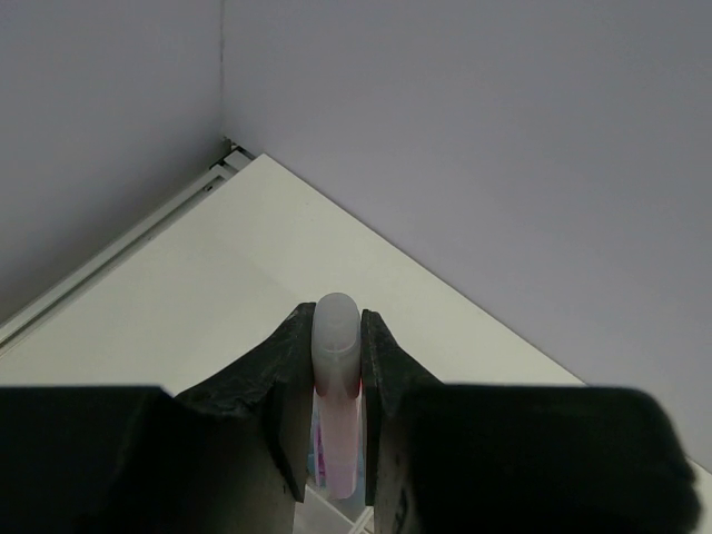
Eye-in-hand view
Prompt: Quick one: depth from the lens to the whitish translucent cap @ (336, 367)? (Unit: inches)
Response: 4.7 inches.

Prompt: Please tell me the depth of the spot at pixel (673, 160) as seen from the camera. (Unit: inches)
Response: 10.3 inches.

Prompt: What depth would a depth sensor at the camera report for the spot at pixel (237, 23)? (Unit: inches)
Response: 14.8 inches.

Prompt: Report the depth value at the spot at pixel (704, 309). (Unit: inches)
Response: 12.4 inches.

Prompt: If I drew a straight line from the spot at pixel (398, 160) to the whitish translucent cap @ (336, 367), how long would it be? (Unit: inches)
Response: 11.4 inches.

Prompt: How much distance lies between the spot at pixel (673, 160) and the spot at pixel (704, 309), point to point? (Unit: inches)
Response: 4.9 inches.

